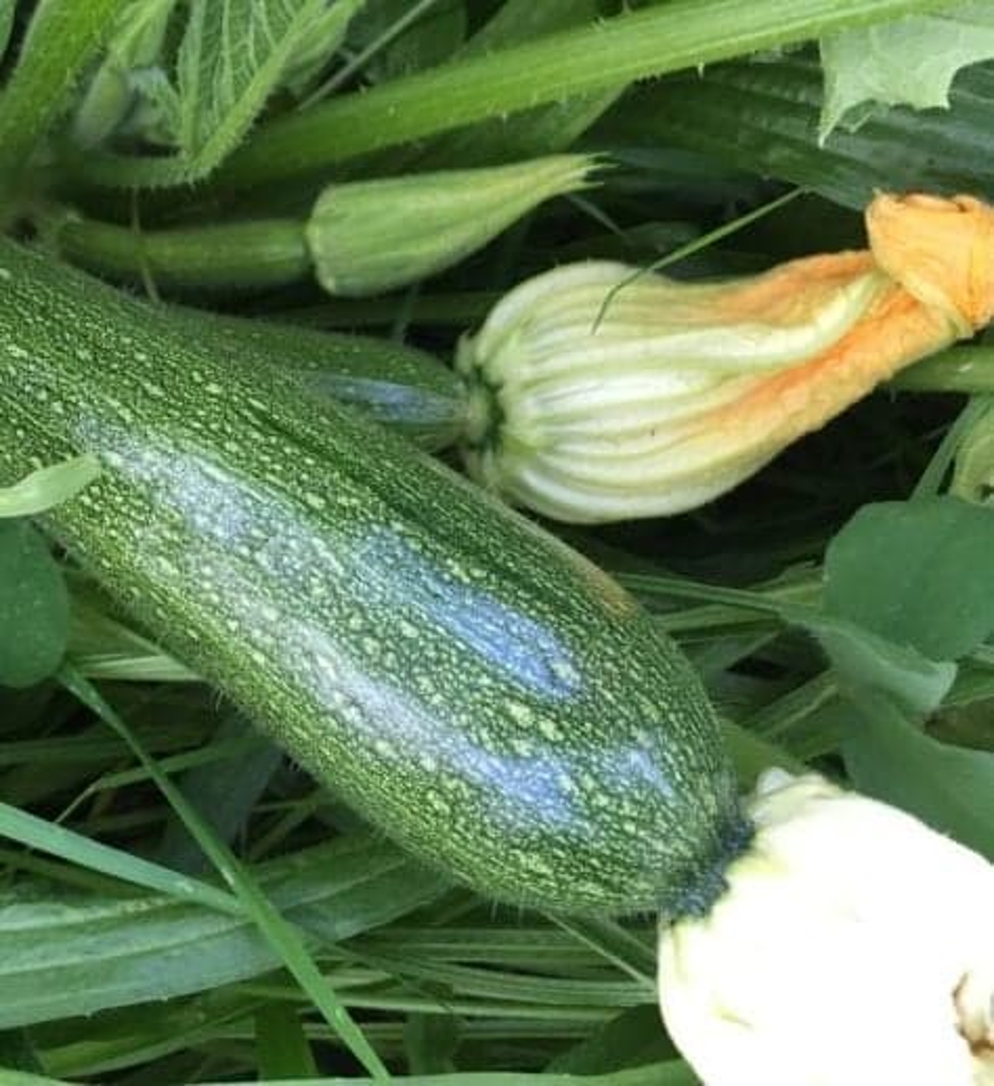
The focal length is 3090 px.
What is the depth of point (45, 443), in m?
0.679
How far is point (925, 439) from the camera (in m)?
0.832
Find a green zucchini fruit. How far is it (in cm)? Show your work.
Location: (344, 372)
Edge pixels: (162, 309), (464, 414)
Span in pixels = sqrt((464 - 162)**2 + (414 - 309)**2) = 320 px
Actual span ~ 7.7 cm
Depth = focal length * actual span / span in pixels = 3090 * 7.7 / 320 = 74.4 cm
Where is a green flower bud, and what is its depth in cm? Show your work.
Location: (426, 219)
Edge pixels: (313, 256), (596, 164)
Span in pixels = sqrt((596 - 313)**2 + (256 - 164)**2) = 298 px
Actual span ~ 7.1 cm
Depth = focal length * actual span / span in pixels = 3090 * 7.1 / 298 = 73.6 cm
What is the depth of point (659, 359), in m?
0.740
